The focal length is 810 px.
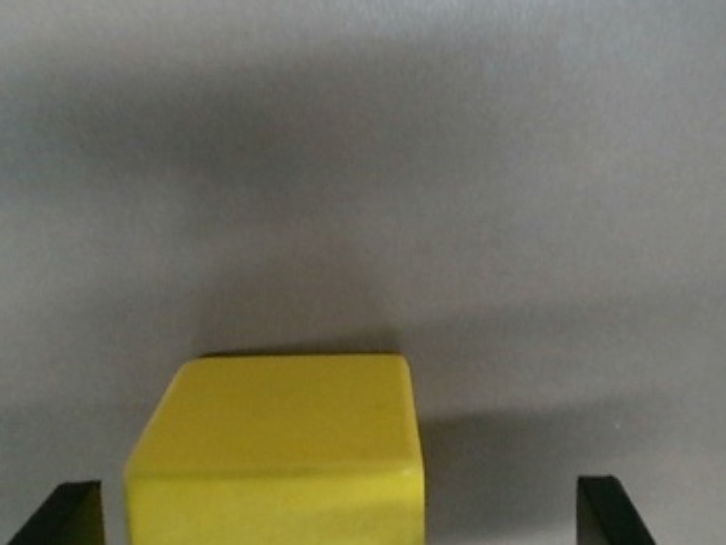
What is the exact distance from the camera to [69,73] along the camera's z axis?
6.37 inches

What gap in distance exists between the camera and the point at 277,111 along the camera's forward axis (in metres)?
0.164

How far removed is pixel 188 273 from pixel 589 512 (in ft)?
0.304

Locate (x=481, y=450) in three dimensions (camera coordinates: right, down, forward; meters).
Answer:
(0.027, 0.040, 0.185)

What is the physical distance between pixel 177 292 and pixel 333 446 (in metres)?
0.054

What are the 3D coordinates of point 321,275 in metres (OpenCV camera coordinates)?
(-0.009, 0.000, 0.174)

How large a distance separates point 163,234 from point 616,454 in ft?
0.368

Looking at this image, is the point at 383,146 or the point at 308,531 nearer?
the point at 308,531

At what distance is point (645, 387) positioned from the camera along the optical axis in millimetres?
180

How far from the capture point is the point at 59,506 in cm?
14.3

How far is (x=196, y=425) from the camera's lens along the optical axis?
5.92 inches

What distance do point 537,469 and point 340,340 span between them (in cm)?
5.4

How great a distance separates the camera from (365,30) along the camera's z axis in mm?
159

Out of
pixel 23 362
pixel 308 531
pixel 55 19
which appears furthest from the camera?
pixel 23 362

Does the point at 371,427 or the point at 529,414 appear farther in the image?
the point at 529,414

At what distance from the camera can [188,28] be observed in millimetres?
159

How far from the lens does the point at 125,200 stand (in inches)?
6.65

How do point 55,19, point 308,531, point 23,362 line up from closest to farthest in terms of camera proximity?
point 308,531, point 55,19, point 23,362

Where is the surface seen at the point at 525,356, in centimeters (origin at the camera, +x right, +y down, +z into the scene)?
(3.6, 1.8, 17.8)

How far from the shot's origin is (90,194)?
0.553ft

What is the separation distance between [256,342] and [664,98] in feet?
0.331

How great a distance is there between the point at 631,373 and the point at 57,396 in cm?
12.7
